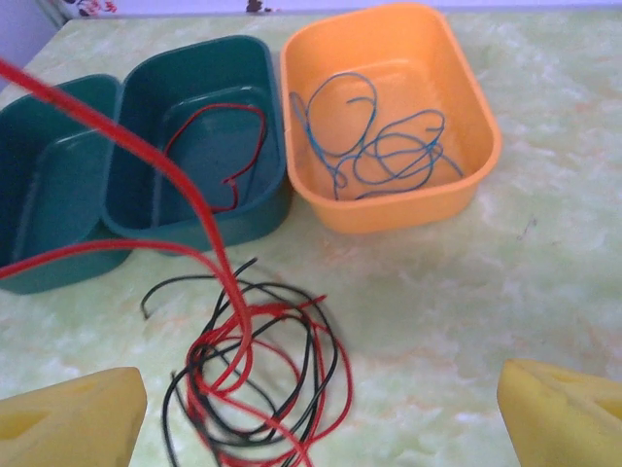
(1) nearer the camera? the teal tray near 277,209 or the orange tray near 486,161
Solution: orange tray
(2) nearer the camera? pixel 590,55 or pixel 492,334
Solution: pixel 492,334
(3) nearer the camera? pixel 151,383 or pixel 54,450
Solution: pixel 54,450
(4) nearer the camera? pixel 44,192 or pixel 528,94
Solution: pixel 528,94
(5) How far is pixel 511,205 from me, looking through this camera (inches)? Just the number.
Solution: 12.7
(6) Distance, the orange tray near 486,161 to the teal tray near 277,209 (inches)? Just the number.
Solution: 6.6
